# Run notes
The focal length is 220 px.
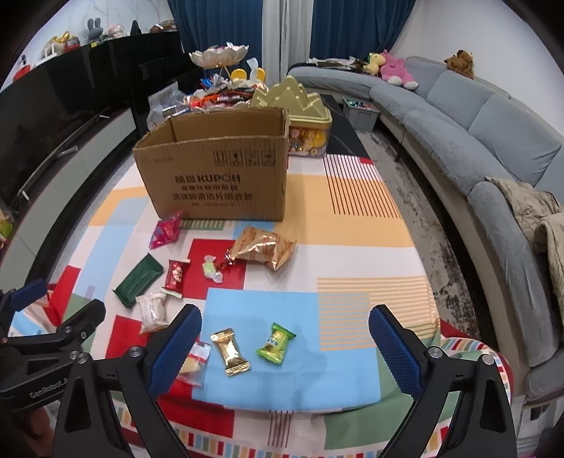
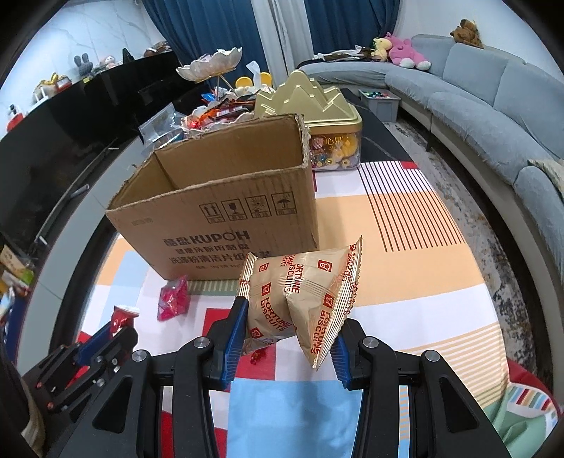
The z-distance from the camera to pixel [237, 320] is 88 mm.
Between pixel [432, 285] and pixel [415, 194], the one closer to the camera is pixel [432, 285].
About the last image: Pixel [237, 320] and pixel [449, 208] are 1025 mm apart.
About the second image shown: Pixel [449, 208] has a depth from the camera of 760 mm.
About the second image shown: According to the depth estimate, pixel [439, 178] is 881 mm from the camera.
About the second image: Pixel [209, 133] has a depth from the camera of 261 mm.
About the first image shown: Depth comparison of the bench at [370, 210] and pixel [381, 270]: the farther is the bench at [370, 210].
